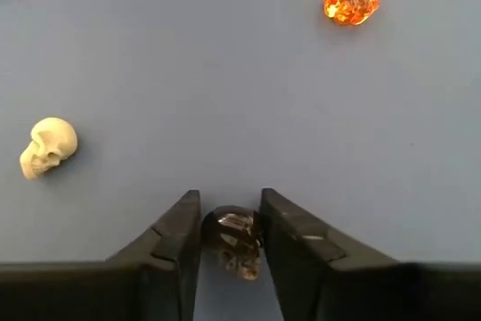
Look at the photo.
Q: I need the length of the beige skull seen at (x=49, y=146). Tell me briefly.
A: Maybe 0.02 m.
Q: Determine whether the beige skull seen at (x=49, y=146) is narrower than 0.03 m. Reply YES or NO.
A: YES
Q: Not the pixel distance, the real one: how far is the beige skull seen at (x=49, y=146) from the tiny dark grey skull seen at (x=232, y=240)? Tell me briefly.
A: Straight line: 0.07 m.
